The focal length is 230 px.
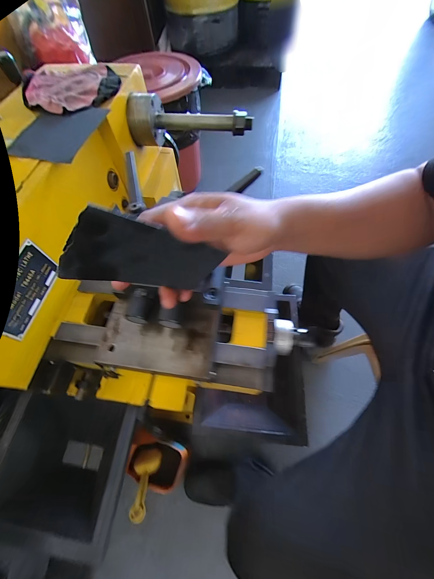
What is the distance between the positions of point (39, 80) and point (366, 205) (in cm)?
60.8

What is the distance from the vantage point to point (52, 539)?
437mm

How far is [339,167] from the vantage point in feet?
4.731

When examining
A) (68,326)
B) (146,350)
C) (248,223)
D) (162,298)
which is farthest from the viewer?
(68,326)

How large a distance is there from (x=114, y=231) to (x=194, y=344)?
19.1 centimetres

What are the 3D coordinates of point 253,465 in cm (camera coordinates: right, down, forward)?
(10.1, 48.3, 64.1)

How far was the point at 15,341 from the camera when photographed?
311 millimetres

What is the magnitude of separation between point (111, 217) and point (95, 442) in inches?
28.26

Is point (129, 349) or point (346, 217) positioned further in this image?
point (129, 349)

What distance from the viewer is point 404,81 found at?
1769mm

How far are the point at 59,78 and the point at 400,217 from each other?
641 mm

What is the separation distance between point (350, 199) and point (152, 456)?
2.553 ft

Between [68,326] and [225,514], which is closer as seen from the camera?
[68,326]

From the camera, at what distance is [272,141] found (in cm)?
160.1

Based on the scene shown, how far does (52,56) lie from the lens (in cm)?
72.0

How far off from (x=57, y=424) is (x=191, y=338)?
58.9 cm

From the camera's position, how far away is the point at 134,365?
0.296 m

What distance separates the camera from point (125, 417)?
27.26 inches

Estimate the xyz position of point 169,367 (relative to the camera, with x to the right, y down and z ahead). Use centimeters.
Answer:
(-5.9, 9.8, 29.2)

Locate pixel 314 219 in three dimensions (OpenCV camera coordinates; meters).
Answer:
(0.106, -0.075, 0.253)

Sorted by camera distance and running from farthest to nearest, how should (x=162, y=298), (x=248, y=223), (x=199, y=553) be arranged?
(x=199, y=553) → (x=162, y=298) → (x=248, y=223)

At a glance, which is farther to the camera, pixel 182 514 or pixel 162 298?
pixel 182 514

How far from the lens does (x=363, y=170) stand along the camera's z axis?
56.20 inches
